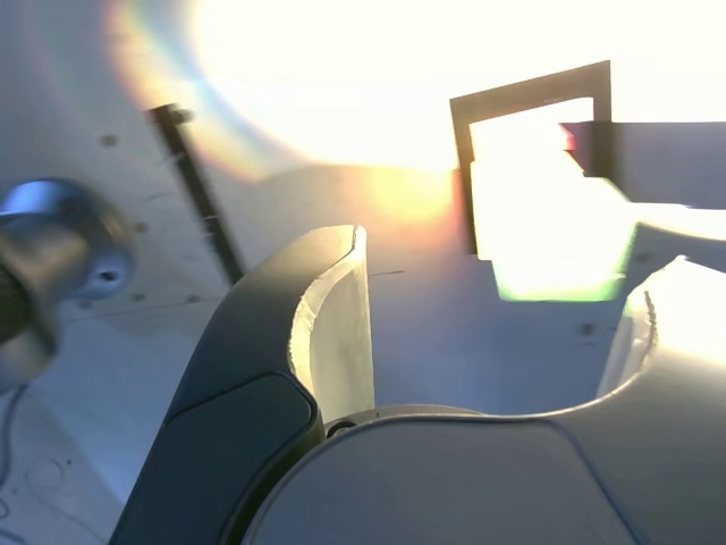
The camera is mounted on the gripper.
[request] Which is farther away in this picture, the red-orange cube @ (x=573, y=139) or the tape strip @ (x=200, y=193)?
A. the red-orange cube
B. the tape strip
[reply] B
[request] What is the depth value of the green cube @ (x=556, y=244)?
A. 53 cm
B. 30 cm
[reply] B
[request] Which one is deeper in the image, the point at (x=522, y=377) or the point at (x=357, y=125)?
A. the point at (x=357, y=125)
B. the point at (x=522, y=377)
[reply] B
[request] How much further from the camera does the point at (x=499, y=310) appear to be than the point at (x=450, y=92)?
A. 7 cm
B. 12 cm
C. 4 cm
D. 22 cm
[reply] A
